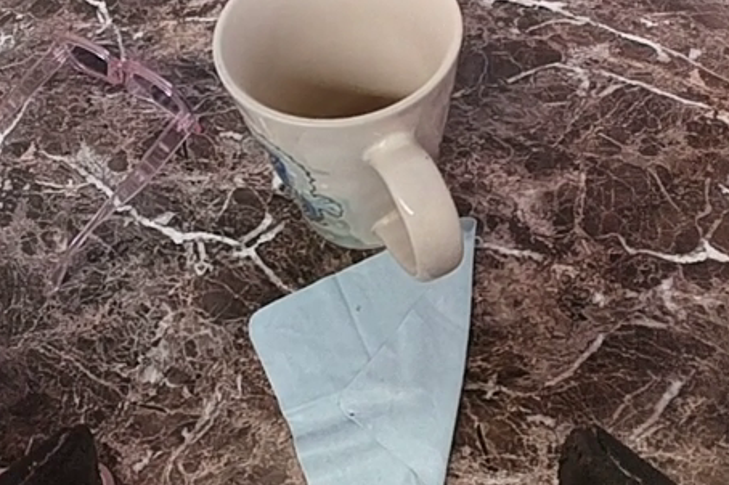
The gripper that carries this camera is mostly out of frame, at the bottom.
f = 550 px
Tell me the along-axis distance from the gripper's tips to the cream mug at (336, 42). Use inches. 7.5 inches.
